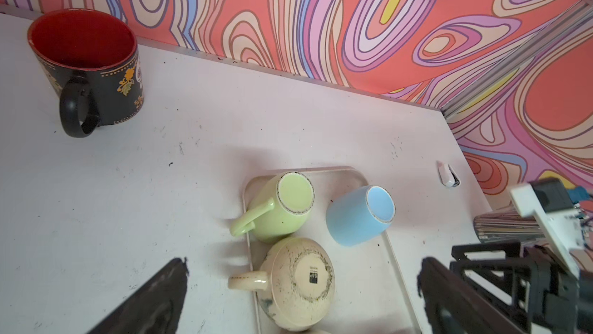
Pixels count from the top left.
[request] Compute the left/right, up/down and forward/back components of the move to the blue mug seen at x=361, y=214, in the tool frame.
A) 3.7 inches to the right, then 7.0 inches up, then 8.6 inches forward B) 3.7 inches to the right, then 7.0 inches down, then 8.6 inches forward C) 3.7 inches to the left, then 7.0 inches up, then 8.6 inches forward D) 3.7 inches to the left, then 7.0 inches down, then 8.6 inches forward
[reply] B) 3.7 inches to the right, then 7.0 inches down, then 8.6 inches forward
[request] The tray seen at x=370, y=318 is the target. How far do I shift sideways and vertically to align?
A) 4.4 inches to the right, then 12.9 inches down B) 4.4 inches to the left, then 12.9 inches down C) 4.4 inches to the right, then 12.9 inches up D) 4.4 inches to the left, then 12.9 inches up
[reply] A) 4.4 inches to the right, then 12.9 inches down
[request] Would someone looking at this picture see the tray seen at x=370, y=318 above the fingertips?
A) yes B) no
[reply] B) no
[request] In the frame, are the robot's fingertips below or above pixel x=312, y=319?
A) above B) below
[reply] A) above
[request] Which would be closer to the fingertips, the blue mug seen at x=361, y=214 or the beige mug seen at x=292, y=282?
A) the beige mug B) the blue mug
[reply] A) the beige mug
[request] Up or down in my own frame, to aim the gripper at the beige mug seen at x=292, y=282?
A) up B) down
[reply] B) down
